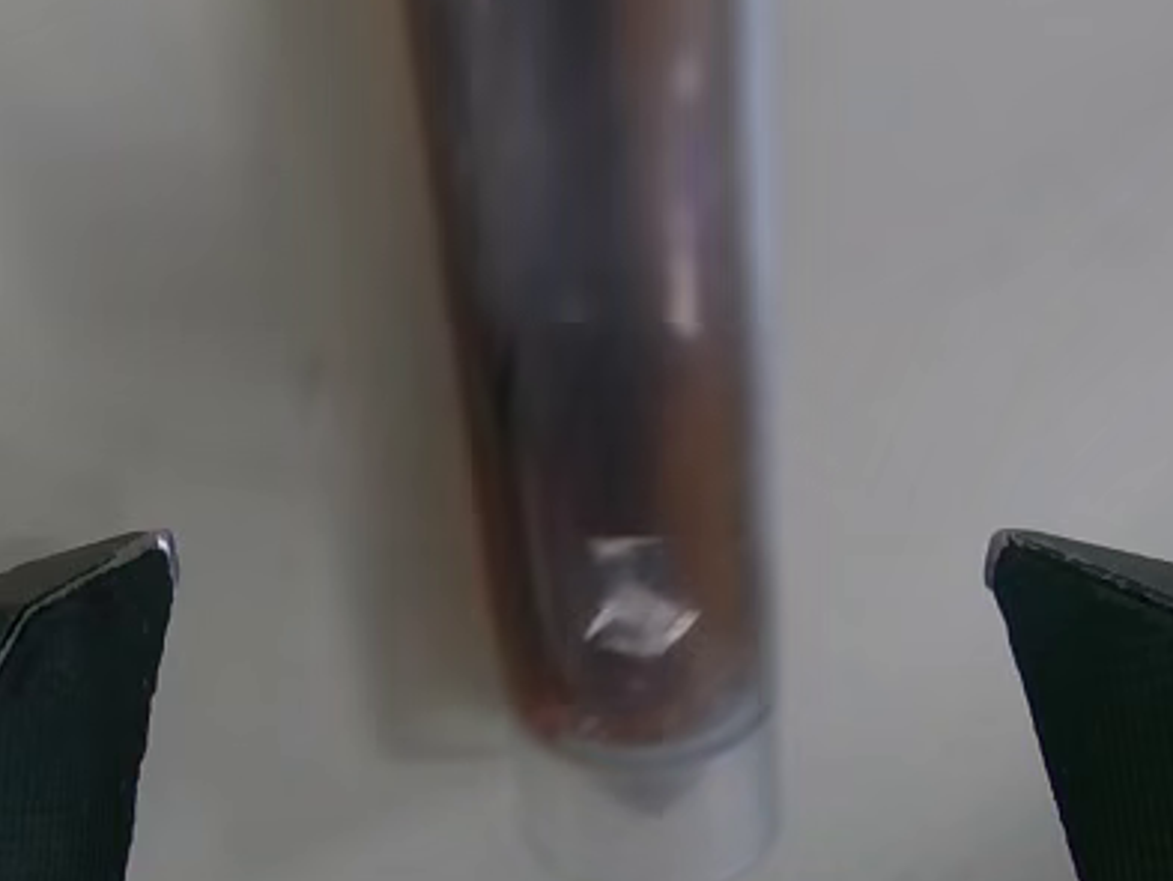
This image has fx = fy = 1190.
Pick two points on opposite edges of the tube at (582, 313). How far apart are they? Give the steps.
Real size ~ 2.8 cm
Edges: (456, 330), (749, 292)
Size in the image = sqrt((749 - 456)**2 + (330 - 292)**2) = 295 px
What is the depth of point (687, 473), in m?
0.11
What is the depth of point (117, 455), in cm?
10.5
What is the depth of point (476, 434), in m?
0.11
